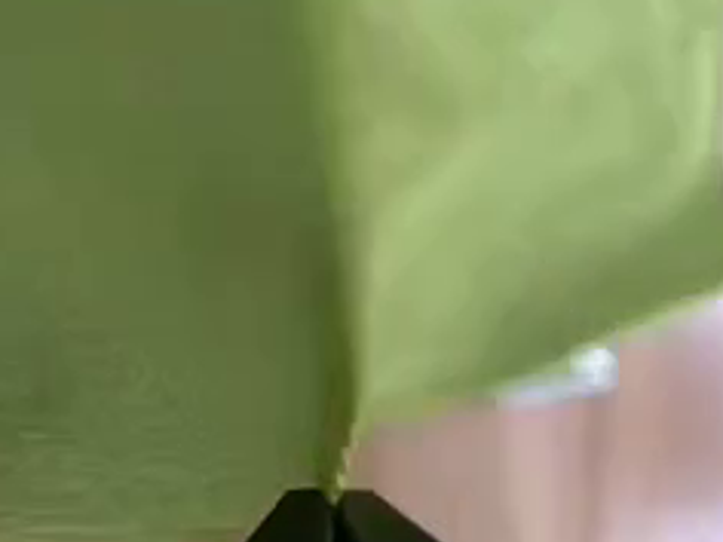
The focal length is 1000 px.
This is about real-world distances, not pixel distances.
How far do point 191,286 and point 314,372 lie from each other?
0.03 meters

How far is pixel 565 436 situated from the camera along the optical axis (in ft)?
0.81

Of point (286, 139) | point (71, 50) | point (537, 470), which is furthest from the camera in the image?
point (537, 470)

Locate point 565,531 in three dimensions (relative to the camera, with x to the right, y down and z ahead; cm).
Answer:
(5.0, 6.5, 25.1)

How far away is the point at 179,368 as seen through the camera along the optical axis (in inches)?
7.22

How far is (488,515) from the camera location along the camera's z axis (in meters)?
0.24

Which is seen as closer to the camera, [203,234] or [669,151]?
[203,234]

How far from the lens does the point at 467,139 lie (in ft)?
0.71

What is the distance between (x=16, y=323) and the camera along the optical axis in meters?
0.17

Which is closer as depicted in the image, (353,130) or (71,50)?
(71,50)

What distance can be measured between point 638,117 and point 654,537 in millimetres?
111

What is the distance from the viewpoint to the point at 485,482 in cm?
23.4

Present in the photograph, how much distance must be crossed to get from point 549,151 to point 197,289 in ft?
0.29

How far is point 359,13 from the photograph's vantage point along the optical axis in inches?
7.69

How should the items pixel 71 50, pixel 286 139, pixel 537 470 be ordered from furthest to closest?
pixel 537 470, pixel 286 139, pixel 71 50

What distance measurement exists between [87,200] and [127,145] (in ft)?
0.04

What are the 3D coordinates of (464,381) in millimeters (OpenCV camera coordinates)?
(22, 25, 226)

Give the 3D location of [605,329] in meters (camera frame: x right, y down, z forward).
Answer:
(0.058, 0.015, 0.249)

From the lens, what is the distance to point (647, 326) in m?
0.26

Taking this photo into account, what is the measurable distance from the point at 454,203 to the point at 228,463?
0.07m

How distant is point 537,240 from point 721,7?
74 mm

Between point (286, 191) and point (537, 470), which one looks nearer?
point (286, 191)

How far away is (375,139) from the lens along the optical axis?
0.20 meters
